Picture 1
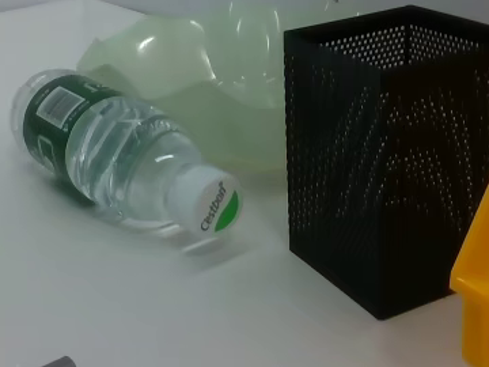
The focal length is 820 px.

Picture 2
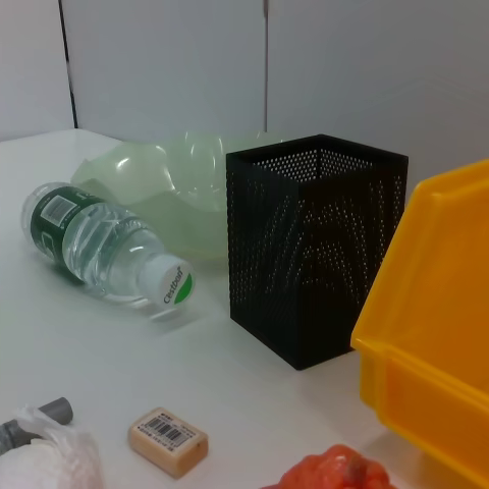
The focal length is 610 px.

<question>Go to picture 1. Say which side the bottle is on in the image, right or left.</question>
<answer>left</answer>
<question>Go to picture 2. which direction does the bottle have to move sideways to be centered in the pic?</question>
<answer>right</answer>
